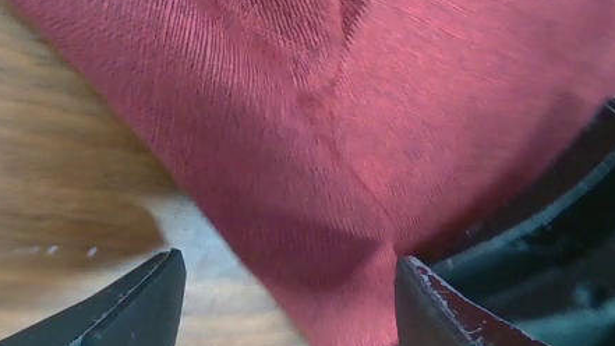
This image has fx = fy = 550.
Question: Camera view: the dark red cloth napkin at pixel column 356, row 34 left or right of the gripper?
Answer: right

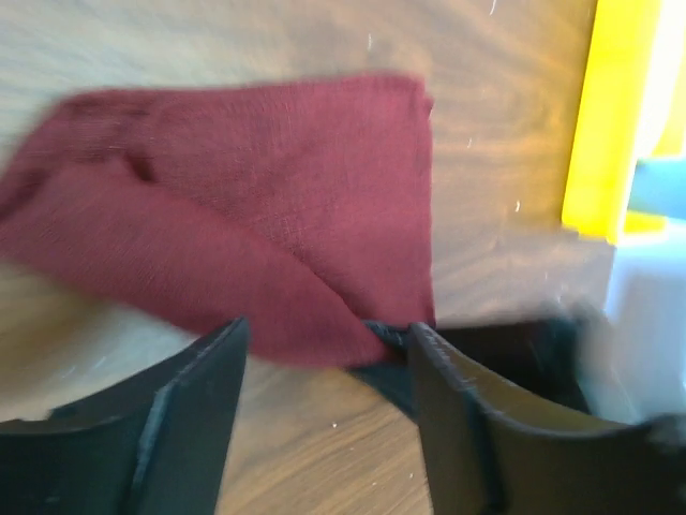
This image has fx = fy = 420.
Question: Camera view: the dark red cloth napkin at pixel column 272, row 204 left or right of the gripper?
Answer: left

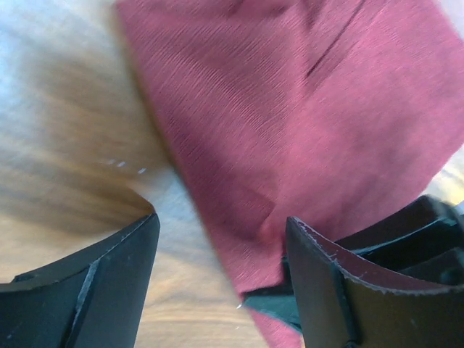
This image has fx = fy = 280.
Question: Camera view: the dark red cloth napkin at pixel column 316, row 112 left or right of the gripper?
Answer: right

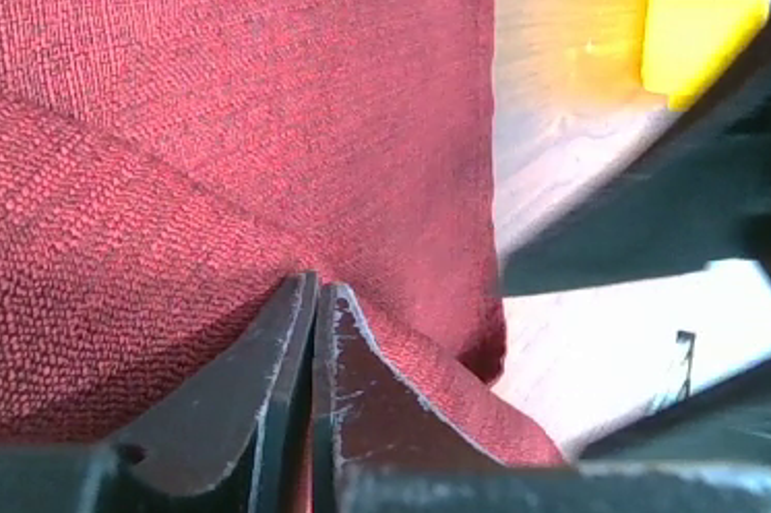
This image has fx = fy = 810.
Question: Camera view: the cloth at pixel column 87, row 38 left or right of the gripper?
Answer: left

